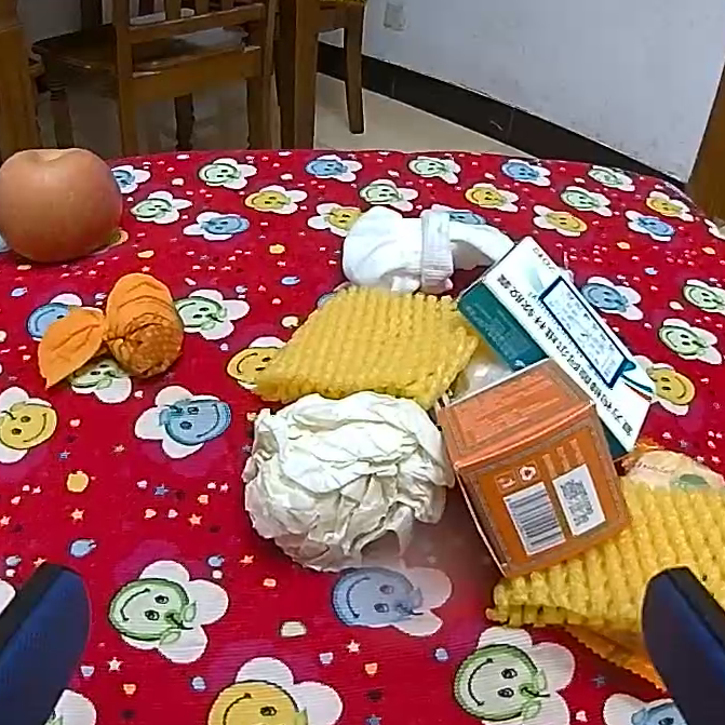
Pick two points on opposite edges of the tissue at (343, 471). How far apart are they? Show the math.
Actual size ≈ 5.0 cm
Edge pixels: (323, 396), (364, 549)
Size in pixels = sqrt((364 - 323)^2 + (549 - 396)^2) = 158 px
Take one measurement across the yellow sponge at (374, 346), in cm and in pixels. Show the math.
Actual size ≈ 7.5 cm
Edge pixels: (287, 342), (473, 351)
Size in pixels = sqrt((473 - 287)^2 + (351 - 342)^2) = 186 px
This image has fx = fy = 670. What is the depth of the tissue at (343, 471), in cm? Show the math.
Distance = focal length * actual size / size in pixels = 670 * 5.0 / 158 = 21.2 cm
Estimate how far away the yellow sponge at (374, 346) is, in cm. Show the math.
Distance = focal length * actual size / size in pixels = 670 * 7.5 / 186 = 27.0 cm
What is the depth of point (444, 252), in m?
0.310
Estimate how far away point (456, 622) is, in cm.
20.1
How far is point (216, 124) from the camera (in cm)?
185.7
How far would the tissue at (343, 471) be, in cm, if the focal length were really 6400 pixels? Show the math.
Distance = focal length * actual size / size in pixels = 6400 * 5.0 / 158 = 202.5 cm
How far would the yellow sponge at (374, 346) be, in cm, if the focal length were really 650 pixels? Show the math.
Distance = focal length * actual size / size in pixels = 650 * 7.5 / 186 = 26.2 cm
